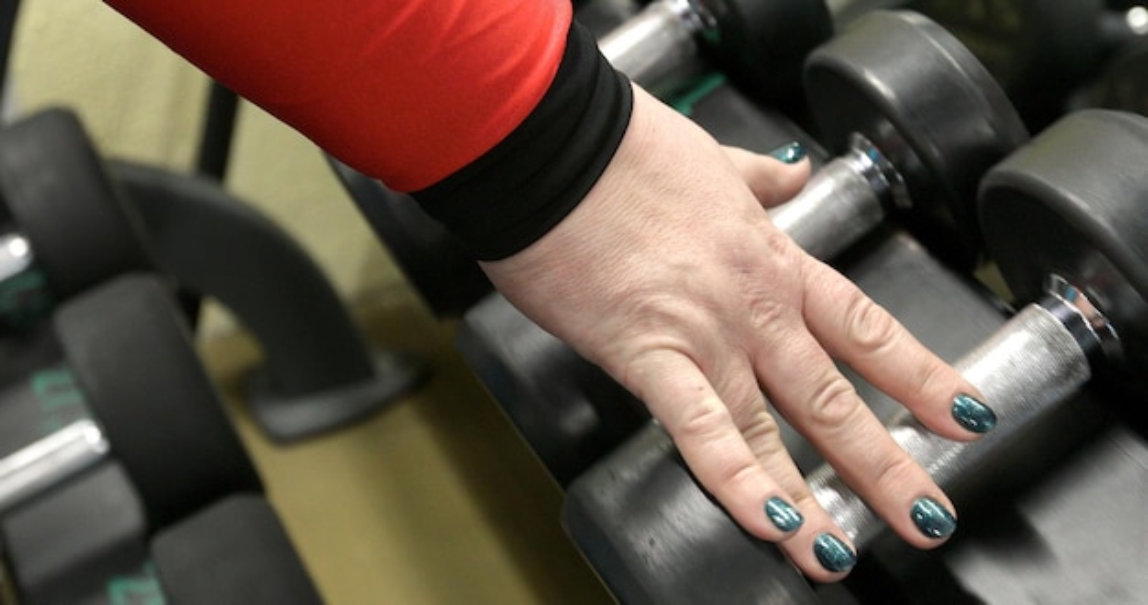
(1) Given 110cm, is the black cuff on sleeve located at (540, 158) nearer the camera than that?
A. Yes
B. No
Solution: A
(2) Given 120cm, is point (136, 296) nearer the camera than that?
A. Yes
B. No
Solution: A
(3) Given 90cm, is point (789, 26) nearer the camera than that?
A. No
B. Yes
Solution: B
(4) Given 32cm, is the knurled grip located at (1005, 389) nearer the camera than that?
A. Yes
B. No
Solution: B
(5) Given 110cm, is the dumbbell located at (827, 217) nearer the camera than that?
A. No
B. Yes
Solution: B
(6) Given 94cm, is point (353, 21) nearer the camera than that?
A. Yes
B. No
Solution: A
